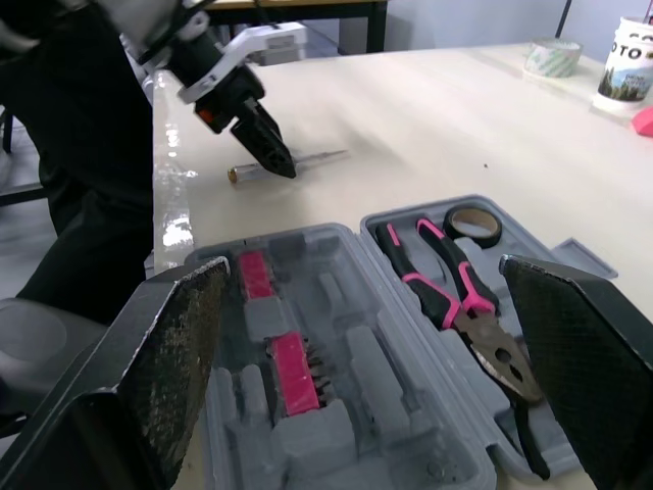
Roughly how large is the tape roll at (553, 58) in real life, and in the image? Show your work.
Actual size ≈ 7.0 cm
Endpoints: (530, 53), (577, 63)
Size in the image = √((577 - 530)² + (63 - 53)²) = 48 px
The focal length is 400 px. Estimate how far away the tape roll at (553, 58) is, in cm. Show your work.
Distance = focal length · actual size / size in the image = 400 · 7.0 / 48 = 58.3 cm
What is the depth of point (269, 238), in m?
0.29
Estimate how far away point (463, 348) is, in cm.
21.9
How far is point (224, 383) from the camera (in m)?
0.20
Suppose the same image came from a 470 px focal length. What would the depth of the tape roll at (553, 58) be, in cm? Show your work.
Distance = focal length · actual size / size in the image = 470 · 7.0 / 48 = 68.5 cm
